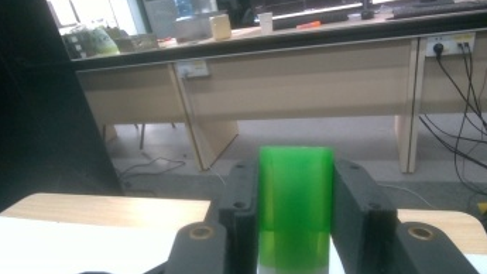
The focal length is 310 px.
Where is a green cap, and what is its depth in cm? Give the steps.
Location: (295, 167)
Opposite edges: (295, 147), (295, 273)
Size in the image = 273 - 147 = 126 px
True size ≈ 3.9 cm
Distance = focal length × true size / size in the image = 310 × 3.9 / 126 = 9.6 cm
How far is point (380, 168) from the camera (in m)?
1.658
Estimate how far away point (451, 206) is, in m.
1.337
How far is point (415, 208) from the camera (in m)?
1.360
